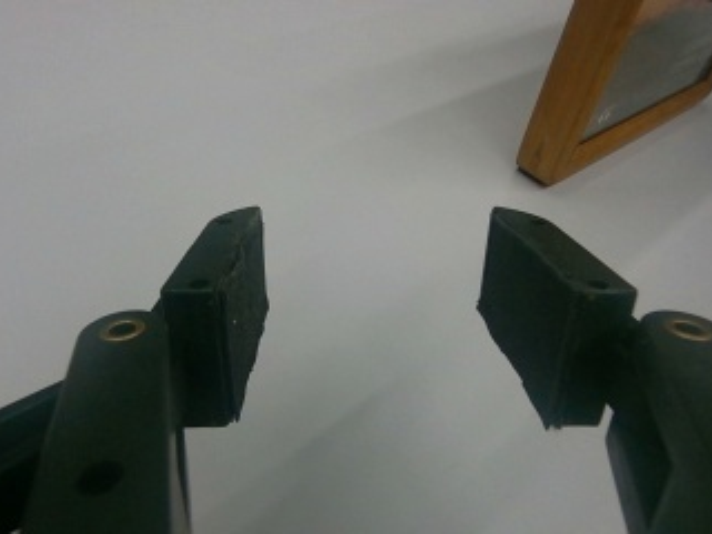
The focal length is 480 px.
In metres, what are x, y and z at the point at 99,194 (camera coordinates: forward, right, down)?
(0.185, -0.100, -0.028)

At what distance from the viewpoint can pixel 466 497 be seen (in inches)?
5.10

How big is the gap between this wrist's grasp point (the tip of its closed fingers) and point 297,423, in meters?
0.060

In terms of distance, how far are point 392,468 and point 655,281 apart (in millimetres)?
138

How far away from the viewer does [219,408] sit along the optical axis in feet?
0.274

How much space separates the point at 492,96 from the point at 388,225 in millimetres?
138

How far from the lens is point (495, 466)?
13.7cm

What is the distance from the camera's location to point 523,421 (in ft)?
0.483

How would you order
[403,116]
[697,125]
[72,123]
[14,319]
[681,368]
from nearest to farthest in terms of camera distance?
[681,368] < [14,319] < [72,123] < [403,116] < [697,125]

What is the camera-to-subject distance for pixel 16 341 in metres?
0.139

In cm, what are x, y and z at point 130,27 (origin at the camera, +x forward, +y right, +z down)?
(27.9, -13.3, -14.0)

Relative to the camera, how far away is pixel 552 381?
84mm

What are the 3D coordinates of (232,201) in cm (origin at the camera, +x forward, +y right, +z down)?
(19.3, -5.0, -2.6)

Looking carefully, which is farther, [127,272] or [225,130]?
[225,130]

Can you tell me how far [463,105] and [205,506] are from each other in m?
0.235

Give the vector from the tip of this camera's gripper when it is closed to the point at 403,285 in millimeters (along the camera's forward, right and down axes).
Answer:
(69, 15, 11)

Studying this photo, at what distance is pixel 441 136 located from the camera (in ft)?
0.812

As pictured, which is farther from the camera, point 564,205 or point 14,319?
point 564,205

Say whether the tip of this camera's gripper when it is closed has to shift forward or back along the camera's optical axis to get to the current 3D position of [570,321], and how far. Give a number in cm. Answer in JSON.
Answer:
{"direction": "back", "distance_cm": 2.9}

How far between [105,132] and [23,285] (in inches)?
3.48

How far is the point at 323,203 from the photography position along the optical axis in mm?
200

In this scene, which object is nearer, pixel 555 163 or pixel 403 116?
pixel 555 163

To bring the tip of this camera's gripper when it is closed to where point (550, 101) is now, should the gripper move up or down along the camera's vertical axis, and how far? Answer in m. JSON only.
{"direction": "up", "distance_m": 0.067}

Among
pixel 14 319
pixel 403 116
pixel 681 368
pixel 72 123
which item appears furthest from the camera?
pixel 403 116

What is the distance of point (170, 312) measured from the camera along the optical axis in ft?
0.254

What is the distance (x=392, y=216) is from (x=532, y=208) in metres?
0.067

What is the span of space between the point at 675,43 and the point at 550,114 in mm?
86
